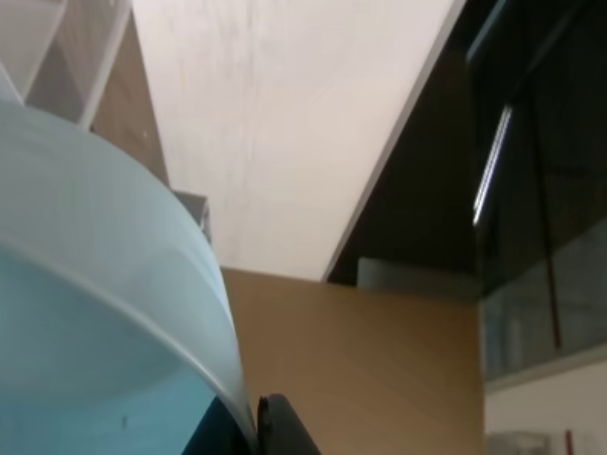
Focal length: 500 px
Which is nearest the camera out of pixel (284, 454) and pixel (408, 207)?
Pixel (284, 454)
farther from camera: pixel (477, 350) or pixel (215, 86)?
Pixel (477, 350)
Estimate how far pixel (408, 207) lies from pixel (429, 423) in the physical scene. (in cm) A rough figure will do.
Approximately 52 cm
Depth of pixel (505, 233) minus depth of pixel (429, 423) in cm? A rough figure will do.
Approximately 78 cm
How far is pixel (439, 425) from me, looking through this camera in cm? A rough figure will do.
Approximately 117 cm
